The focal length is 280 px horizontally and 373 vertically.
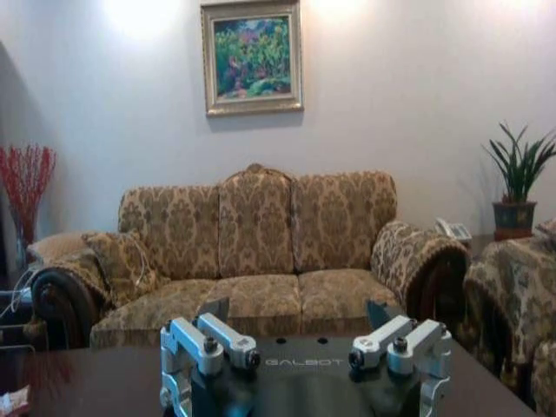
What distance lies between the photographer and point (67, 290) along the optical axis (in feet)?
4.762

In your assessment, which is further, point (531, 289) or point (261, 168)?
point (261, 168)

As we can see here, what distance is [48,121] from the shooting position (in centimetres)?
231.5

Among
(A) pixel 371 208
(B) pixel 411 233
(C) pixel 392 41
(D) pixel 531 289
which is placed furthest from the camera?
(C) pixel 392 41

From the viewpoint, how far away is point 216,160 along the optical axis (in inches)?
90.64

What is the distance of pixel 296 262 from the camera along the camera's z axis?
1.964m

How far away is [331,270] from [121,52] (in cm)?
209.7

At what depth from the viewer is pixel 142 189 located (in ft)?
6.824

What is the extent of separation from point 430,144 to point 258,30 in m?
1.520

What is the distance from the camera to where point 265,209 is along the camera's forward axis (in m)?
2.033

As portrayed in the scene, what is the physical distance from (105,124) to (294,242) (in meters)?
1.713

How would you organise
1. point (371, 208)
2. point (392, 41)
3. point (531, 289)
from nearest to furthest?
point (531, 289) < point (371, 208) < point (392, 41)

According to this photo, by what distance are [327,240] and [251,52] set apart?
126.4 centimetres

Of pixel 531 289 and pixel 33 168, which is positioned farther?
pixel 33 168

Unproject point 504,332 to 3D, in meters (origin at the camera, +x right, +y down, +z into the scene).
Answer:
(0.951, 0.374, 1.191)

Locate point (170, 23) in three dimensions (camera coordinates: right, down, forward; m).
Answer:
(-0.877, -1.150, 2.246)

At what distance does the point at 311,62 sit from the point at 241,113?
628 millimetres

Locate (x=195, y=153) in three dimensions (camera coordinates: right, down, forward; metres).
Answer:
(-0.688, -0.375, 2.302)

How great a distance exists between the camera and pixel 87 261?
1.582 m

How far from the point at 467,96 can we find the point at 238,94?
71.15 inches

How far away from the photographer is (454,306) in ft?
4.562

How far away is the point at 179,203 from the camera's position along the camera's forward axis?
6.727 ft
